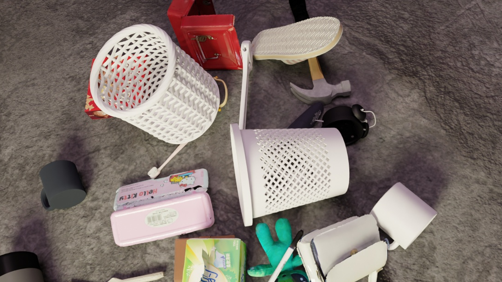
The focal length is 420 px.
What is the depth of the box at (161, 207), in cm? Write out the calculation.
Opposite edges: (110, 220), (210, 197)
Physical size ≈ 20.9 cm
Apparent size = √((210 - 110)² + (220 - 197)²) = 103 px
Distance from the camera = focal length · physical size / apparent size = 420 · 20.9 / 103 = 85.2 cm
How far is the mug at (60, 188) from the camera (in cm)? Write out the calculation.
Opposite edges: (62, 160), (62, 209)
Physical size ≈ 10.4 cm
Apparent size = 209 - 160 = 49 px
Distance from the camera = focal length · physical size / apparent size = 420 · 10.4 / 49 = 89.1 cm
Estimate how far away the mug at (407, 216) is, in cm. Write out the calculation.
Opposite edges: (429, 205), (389, 250)
Physical size ≈ 11.4 cm
Apparent size = √((429 - 389)² + (250 - 205)²) = 60 px
Distance from the camera = focal length · physical size / apparent size = 420 · 11.4 / 60 = 79.8 cm
